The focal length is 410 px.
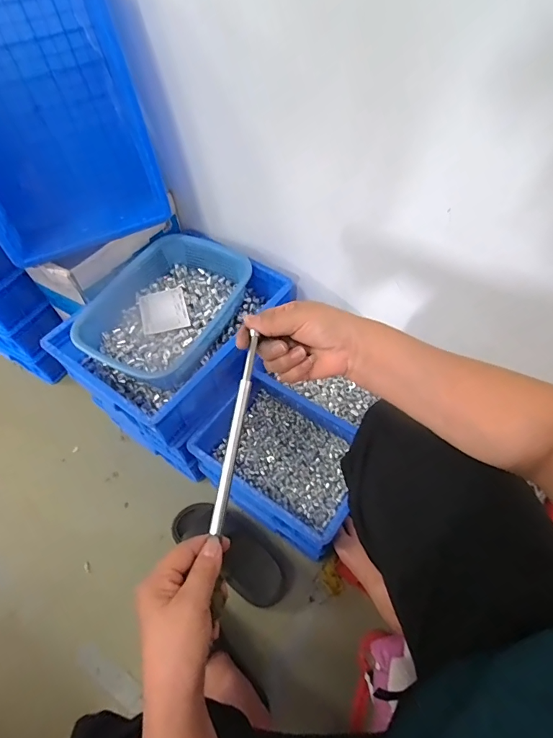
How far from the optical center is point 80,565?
0.84 m

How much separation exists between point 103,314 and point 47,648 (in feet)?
2.06

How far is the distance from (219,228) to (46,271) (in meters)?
0.36

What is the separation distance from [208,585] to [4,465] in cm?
85.8

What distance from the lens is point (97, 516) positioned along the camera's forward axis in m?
0.90

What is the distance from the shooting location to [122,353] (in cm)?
80.8

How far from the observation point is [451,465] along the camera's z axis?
0.44 m

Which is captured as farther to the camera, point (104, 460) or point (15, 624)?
point (104, 460)

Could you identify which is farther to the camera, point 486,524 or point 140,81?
point 140,81

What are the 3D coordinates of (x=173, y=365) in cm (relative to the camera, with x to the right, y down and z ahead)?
(-18.9, -0.6, 75.7)

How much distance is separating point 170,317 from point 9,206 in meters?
0.36

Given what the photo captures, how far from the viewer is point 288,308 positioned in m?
0.42

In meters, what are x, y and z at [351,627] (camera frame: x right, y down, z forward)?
(0.139, 0.483, 0.772)

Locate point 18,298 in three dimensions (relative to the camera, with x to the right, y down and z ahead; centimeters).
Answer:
(-58.3, -15.8, 93.2)

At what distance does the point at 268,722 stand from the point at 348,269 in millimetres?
756

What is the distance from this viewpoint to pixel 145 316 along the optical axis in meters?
0.81

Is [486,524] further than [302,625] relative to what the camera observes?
No

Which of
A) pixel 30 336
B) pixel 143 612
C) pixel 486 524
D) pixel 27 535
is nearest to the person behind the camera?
pixel 143 612

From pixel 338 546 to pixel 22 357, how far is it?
863mm

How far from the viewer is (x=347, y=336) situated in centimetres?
40.4

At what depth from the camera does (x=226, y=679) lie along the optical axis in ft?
2.06

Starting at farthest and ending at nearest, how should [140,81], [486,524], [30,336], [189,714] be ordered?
[30,336] > [140,81] > [486,524] > [189,714]

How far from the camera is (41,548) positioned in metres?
0.87
